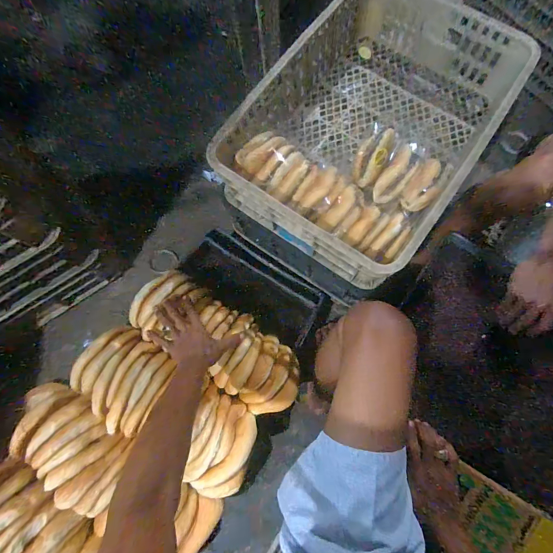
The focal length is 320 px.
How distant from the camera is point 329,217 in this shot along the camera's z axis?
24.93 inches

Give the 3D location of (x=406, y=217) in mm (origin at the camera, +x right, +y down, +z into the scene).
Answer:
(263, -117, 633)

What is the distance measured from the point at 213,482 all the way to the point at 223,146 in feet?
2.14

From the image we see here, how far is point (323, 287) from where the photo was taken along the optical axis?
0.81 m

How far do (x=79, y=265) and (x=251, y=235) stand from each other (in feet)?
1.65

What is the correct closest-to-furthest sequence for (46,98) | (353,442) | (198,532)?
(353,442) → (198,532) → (46,98)

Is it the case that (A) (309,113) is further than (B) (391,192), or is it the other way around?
(A) (309,113)

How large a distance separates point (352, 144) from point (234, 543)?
102.6 cm

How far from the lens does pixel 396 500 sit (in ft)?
1.22

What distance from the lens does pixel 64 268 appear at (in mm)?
914

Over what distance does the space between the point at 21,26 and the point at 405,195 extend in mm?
825

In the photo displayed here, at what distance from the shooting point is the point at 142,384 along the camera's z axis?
67.1 cm

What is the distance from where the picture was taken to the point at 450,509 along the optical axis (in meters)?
0.47

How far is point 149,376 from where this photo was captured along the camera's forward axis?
2.242 feet

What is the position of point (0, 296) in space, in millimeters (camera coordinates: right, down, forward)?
(-664, 51, 811)

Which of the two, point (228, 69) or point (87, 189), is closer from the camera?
point (228, 69)

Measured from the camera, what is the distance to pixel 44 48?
0.71 metres

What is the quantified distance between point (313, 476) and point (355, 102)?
2.623 ft

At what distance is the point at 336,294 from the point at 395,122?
43.5 cm

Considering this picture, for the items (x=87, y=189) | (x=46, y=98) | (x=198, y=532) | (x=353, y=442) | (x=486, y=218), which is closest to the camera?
(x=353, y=442)

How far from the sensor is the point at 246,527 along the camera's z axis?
0.80 metres

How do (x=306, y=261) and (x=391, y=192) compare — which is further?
(x=306, y=261)

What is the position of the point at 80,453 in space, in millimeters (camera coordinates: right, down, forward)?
(-377, 346, 627)
